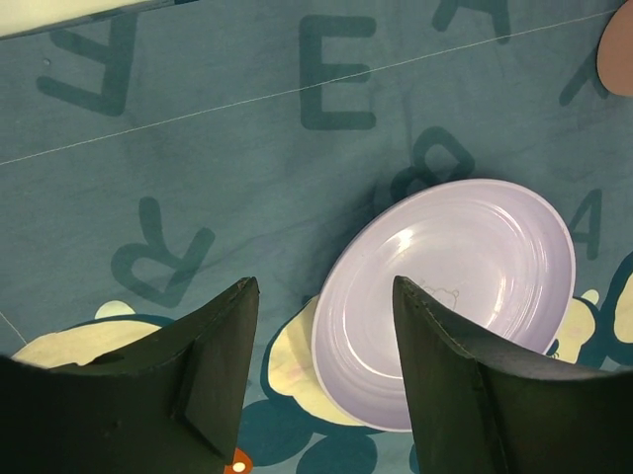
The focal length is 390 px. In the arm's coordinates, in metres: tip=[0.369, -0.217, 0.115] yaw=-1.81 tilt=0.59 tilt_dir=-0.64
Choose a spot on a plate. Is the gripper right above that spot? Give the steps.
Plate: pixel (485, 244)
Going straight down, the gripper lands at: (286, 221)
Gap right in the picture: about 0.141 m
Gap up in the picture: about -0.027 m
Picture right, in the arm's axes = (cos(yaw), sin(yaw)) = (cos(-1.81), sin(-1.81)) = (-0.237, -0.972)
Picture up, in the arm's axes = (-sin(yaw), cos(yaw)) = (0.972, -0.237)
Move = gap right * picture right + gap up * picture up = 0.141 * (-0.237, -0.972) + (-0.027) * (0.972, -0.237) = (-0.060, -0.131) m
Goal = tip + move = (0.369, -0.217) + (-0.060, -0.131) = (0.309, -0.348) m
Distance to move = sqrt((-0.060)^2 + (-0.131)^2) = 0.144 m
Lined up (within 0.02 m)? 0.144 >= 0.02, so no
